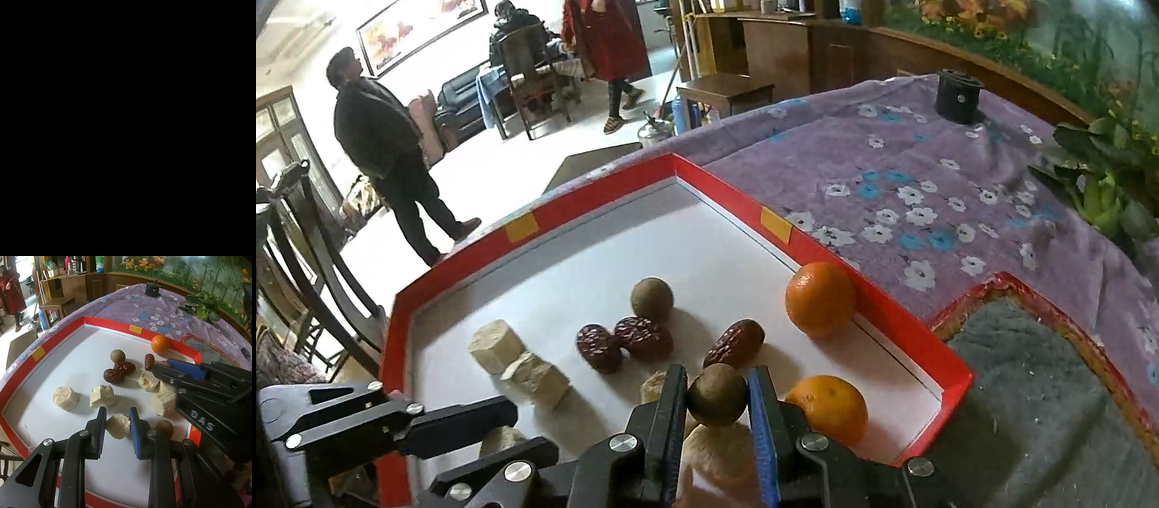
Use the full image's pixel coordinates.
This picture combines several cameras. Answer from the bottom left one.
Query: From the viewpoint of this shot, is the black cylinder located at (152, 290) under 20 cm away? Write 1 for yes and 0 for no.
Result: 0
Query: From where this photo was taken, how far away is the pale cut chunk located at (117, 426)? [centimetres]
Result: 11.0 cm.
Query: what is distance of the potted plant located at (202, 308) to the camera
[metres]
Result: 0.326 m.
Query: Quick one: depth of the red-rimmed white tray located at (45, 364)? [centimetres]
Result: 16.9 cm.
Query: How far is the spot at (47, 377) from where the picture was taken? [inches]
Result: 6.2 in.
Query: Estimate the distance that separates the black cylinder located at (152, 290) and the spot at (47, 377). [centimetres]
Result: 51.9 cm.
